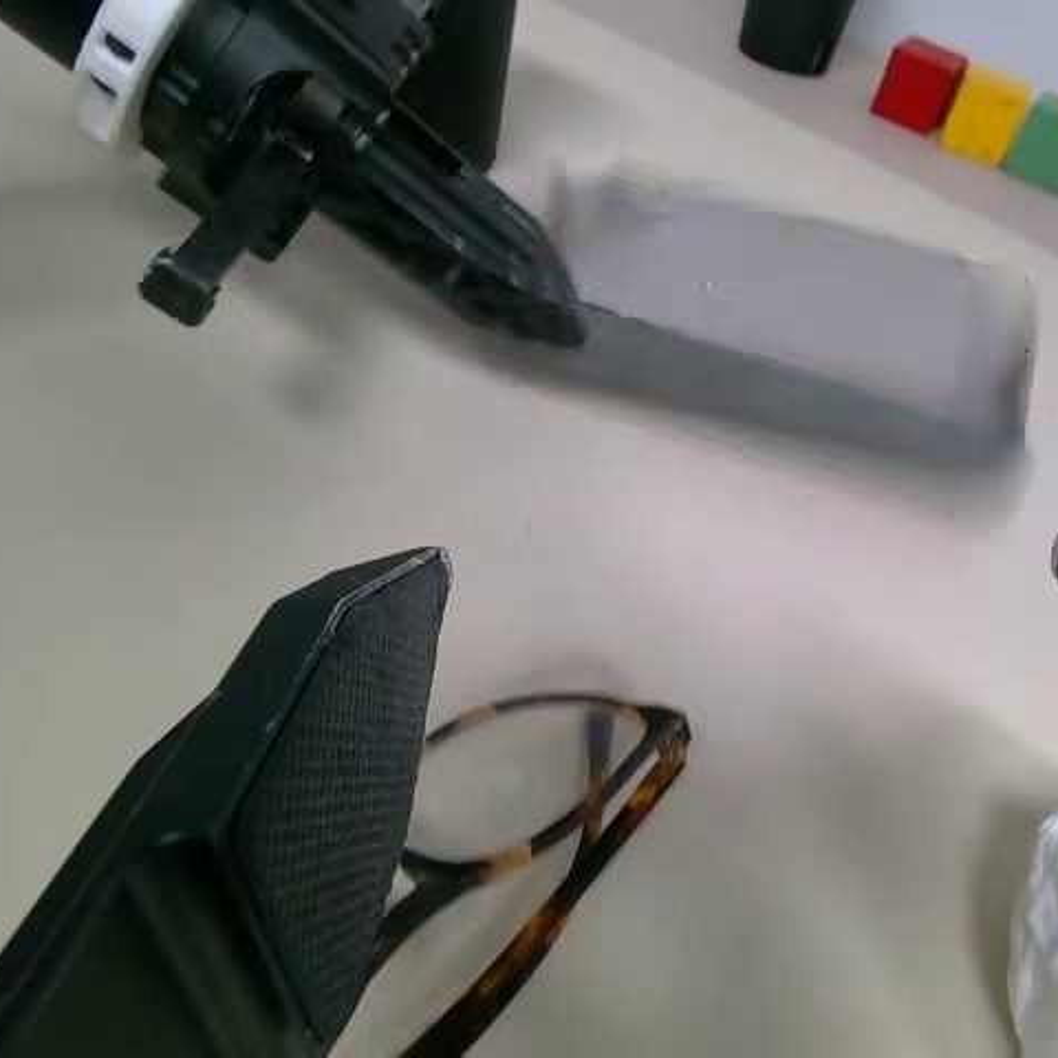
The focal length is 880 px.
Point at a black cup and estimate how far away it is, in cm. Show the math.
Position in the image: (787, 34)
Opposite edges: (741, 38), (838, 38)
Size in the image = 838 - 741 = 97 px
True size: about 5.9 cm
Depth = focal length * true size / size in the image = 880 * 5.9 / 97 = 53.5 cm
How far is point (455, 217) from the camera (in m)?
0.225
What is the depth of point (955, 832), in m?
0.189
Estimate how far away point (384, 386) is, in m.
0.246
